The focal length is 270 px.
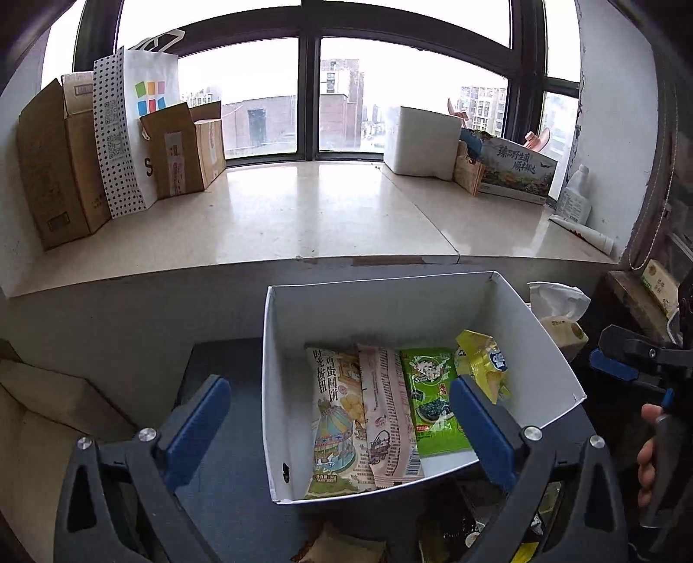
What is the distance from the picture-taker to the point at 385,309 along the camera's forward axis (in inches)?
12.31

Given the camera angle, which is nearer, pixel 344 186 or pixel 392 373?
pixel 392 373

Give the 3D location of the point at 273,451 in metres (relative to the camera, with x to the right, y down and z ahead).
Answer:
(-0.047, 0.105, 0.158)

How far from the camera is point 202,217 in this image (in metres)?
0.391

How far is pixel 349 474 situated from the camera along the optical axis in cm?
20.0

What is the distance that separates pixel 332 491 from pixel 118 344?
0.416m

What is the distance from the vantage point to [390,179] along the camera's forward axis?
0.572 metres

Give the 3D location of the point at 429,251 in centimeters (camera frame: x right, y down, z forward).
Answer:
(11.1, -6.2, 32.3)

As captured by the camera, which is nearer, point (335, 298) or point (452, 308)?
point (335, 298)

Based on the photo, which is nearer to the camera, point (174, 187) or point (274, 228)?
point (274, 228)

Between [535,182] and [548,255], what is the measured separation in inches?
15.00

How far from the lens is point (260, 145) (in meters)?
0.683

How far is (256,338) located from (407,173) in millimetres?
527

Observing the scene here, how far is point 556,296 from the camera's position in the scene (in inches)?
10.88

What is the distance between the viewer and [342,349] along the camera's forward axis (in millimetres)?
339

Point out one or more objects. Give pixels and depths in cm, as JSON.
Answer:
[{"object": "pink pack", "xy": [389, 411], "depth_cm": 25.7}, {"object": "tissue pack", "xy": [558, 312], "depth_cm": 28.6}, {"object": "white box", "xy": [423, 143], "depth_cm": 54.6}, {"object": "yellow chip bag", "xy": [484, 364], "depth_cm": 26.5}, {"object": "green seaweed pack", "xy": [432, 398], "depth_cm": 28.4}, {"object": "printed carton", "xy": [515, 168], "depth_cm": 52.6}]

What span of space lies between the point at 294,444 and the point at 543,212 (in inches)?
30.81

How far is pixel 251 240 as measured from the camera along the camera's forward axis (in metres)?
0.328
